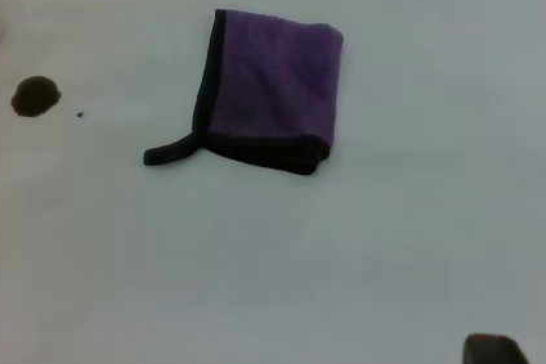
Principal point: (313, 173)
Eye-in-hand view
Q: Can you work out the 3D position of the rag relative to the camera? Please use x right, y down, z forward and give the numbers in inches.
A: (-1.2, -2.4, 22.6)
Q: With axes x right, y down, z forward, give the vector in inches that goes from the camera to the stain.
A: (-8.1, -2.2, 23.0)
